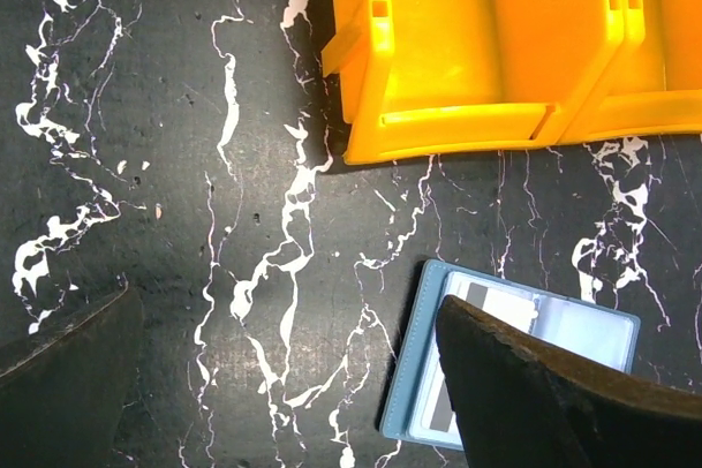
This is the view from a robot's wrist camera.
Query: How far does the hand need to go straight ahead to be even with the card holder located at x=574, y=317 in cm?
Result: 7.4 centimeters
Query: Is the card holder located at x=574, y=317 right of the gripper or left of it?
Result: Right
